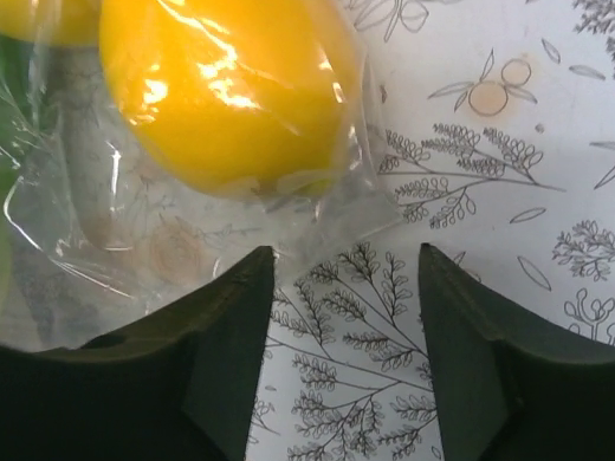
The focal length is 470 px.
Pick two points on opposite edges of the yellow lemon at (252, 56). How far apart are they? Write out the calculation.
Actual span ≈ 6.4 cm
Edges: (101, 56), (357, 56)
Span in pixels = 357 − 101 = 256 px
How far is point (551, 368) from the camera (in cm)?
4.9
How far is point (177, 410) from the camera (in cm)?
6.5
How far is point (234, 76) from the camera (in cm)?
10.5
